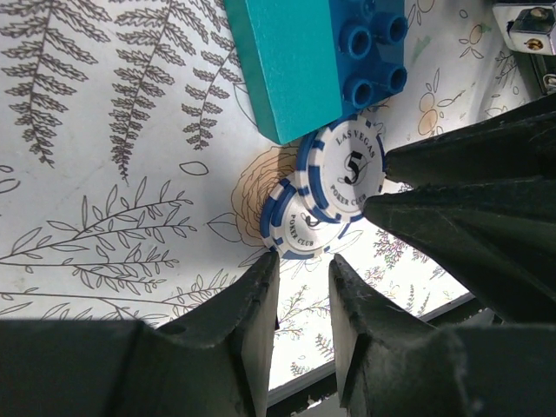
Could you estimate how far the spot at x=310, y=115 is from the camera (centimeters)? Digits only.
11.5
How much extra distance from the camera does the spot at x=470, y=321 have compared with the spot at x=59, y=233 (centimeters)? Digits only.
19.5
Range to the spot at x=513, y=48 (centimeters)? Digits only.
14.7
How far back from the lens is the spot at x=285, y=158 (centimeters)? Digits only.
13.4
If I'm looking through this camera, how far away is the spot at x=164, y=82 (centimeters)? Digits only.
10.2
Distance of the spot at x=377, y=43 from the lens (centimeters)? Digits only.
11.9
